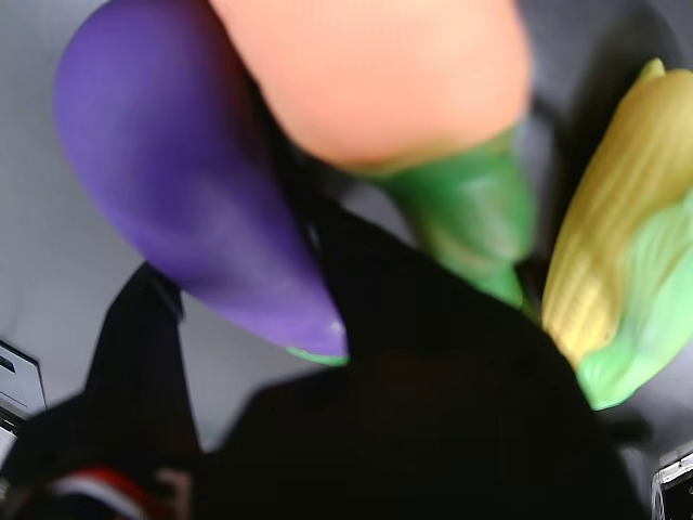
- What's the distance between pixel 614,224 and pixel 572,63 in centimetres? Roughly is fine.
- 4cm
- What distance is there between pixel 30,241 and pixel 17,106 in centimetres? Roughly is fine.
- 6cm
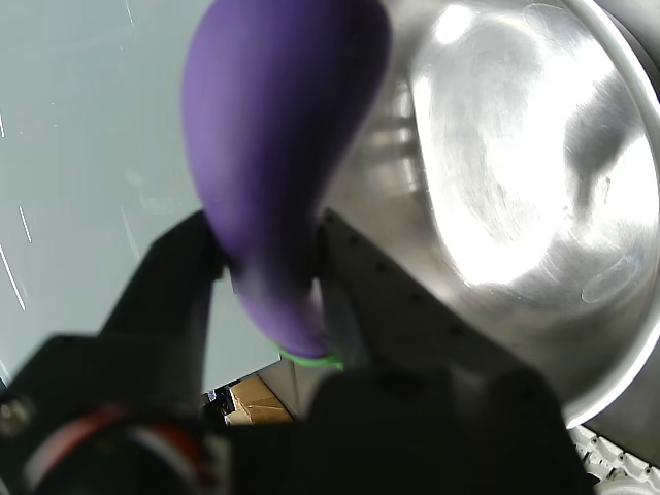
- What's the distance between pixel 570,244 and the shiny pan at 516,186 in centimetres? Roughly is fine.
- 5cm
- What distance is there between pixel 15,206 and pixel 85,109 in centimetres? Roughly is fine.
- 12cm
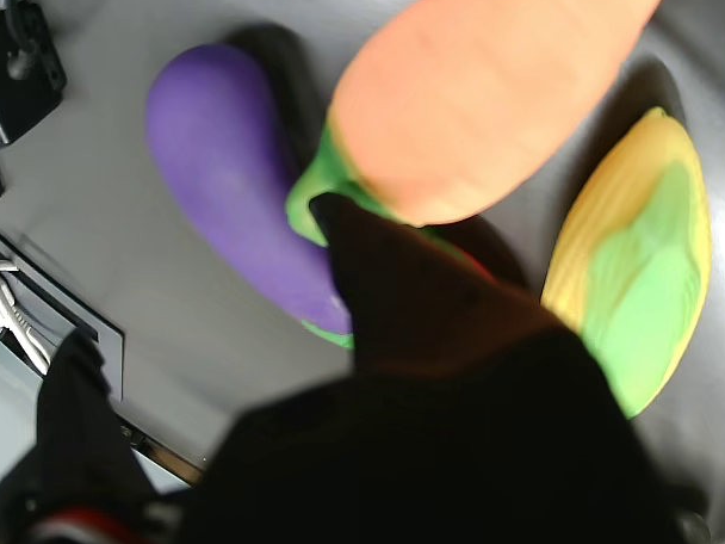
- What's the distance between pixel 692,110 and pixel 336,61 in centimetres? Roughly is fine.
- 11cm
- What distance is there between pixel 134,264 and pixel 586,147 in centimetres? Roughly is fine.
- 24cm
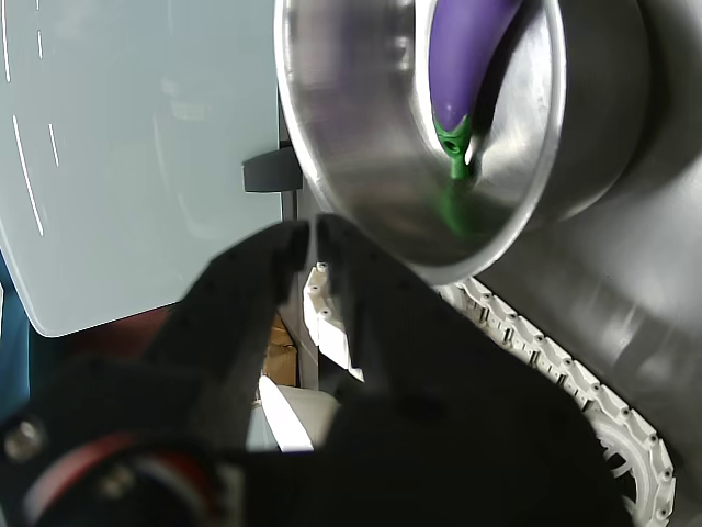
- What's the distance between the brinjal at 465,44 and pixel 45,60 in centimetres? Roughly is fine.
- 40cm
- What distance is there between pixel 43,78 and pixel 494,24 in centimetres? Roughly is fine.
- 42cm
